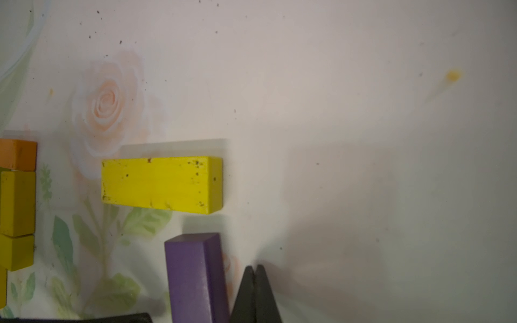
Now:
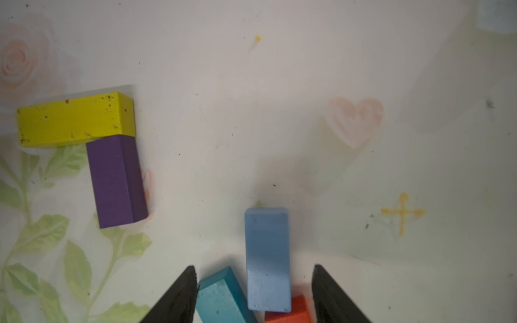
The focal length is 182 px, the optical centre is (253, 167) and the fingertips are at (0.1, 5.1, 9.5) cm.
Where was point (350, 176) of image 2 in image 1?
out of view
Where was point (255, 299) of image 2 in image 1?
out of view
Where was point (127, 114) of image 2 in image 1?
[215, 184]
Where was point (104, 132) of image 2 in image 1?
[187, 208]
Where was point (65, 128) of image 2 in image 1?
[145, 193]
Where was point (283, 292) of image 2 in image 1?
out of view
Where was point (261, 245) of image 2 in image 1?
out of view
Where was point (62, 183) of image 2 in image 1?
[137, 243]
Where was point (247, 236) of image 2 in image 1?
out of view
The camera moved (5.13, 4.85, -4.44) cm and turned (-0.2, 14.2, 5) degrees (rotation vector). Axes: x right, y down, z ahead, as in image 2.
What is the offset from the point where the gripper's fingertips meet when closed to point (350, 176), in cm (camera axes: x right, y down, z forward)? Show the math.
Match in image 1: out of view, so can't triangulate
Depth ≈ 12.5 cm
Right of the camera = (x - centre x) · depth / focal length = (350 - 253) · 12.5 / 182 = 6.7 cm
Down from the camera = (y - centre y) · depth / focal length = (176 - 167) · 12.5 / 182 = 0.6 cm
From the fingertips = (right, down, depth) - fingertips = (6.7, 0.6, 12.5) - (0.1, 5.1, 9.5) = (6.6, -4.5, 3.0) cm
Between the fingers? no
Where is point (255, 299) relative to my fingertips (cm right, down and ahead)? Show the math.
Match in image 1: out of view, so can't triangulate
Depth ≈ 12.3 cm
Right of the camera ≈ 0.1 cm
Down from the camera ≈ 8.3 cm
From the fingertips = (right, down, depth) - fingertips = (0.1, 8.3, 12.3) - (0.1, 5.1, 9.5) = (0.0, 3.2, 2.8) cm
Between the fingers? no
